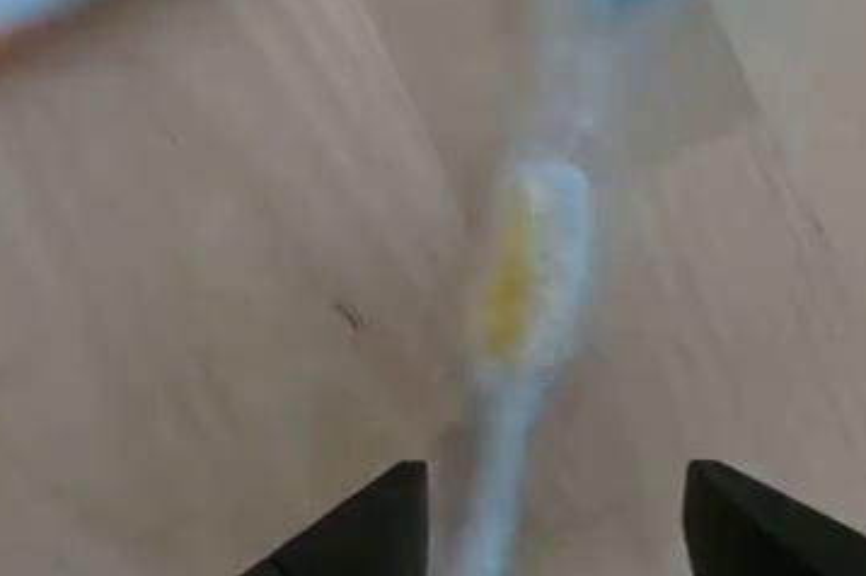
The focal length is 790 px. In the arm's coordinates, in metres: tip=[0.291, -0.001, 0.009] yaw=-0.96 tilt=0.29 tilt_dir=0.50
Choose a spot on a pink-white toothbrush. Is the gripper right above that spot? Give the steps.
Pink-white toothbrush: at (514, 281)
Where the gripper would land: (543, 471)
Error right in the image ≈ -0.004 m
Error up in the image ≈ 0.029 m
Image right, in the arm's axes = (cos(yaw), sin(yaw)) = (cos(-0.96), sin(-0.96)) = (0.574, -0.819)
Image up, in the arm's axes = (-sin(yaw), cos(yaw)) = (0.819, 0.574)
Move = error right * image right + error up * image up = -0.004 * (0.574, -0.819) + 0.029 * (0.819, 0.574) = (0.021, 0.020) m
Target = tip + move = (0.291, -0.001) + (0.021, 0.020) = (0.312, 0.019) m
Distance to move = sqrt(0.021^2 + 0.020^2) = 0.029 m
Lined up (within 0.02 m)? 0.029 >= 0.02, so no
